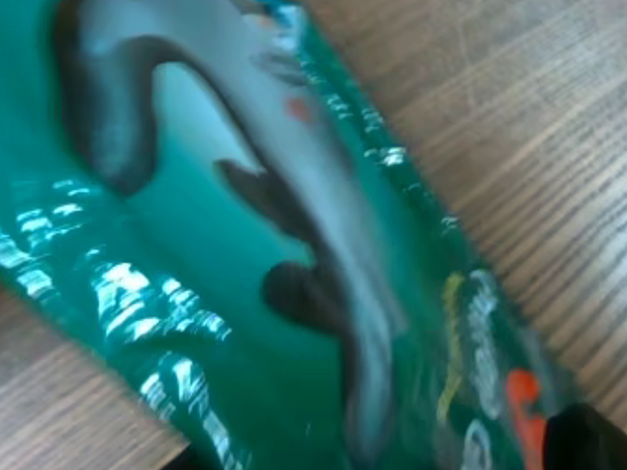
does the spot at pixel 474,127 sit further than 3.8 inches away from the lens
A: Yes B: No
A
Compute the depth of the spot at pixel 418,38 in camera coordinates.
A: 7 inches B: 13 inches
A
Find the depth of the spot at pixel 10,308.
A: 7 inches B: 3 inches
A
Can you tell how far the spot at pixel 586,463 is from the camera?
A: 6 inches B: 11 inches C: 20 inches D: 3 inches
D
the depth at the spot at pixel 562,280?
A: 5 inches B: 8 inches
B
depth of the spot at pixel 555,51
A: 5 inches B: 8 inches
B
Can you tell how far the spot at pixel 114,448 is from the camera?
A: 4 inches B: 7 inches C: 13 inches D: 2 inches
B
